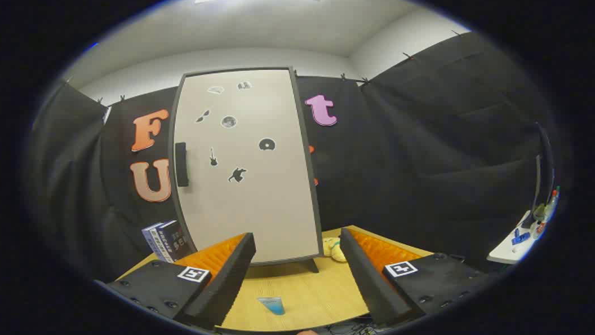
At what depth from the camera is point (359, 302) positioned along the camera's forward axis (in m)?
0.345

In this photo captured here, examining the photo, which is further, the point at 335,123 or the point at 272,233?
the point at 335,123

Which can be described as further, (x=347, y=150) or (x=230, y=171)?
(x=347, y=150)

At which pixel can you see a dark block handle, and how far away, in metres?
[181,164], 0.445 metres

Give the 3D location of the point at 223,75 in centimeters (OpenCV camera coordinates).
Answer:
(-25.0, -36.0, 51.9)

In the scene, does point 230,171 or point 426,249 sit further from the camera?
point 426,249

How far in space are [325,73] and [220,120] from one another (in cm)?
169.9

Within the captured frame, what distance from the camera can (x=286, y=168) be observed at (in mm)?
518

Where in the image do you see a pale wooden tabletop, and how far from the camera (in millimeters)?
[312,294], 420 millimeters

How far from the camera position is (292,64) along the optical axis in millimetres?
1682

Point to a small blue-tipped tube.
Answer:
(271,305)

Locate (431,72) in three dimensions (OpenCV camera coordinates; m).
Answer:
(0.935, -0.766, 0.850)

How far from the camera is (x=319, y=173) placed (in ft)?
3.833

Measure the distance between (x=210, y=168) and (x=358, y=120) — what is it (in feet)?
3.768

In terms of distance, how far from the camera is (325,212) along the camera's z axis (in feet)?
3.752

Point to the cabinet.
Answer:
[245, 164]

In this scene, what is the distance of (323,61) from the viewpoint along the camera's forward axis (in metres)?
1.810

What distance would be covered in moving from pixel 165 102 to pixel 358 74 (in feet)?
6.737

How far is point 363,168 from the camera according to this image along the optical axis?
122.9cm

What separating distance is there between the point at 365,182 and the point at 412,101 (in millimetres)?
753

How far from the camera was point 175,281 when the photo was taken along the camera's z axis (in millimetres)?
56
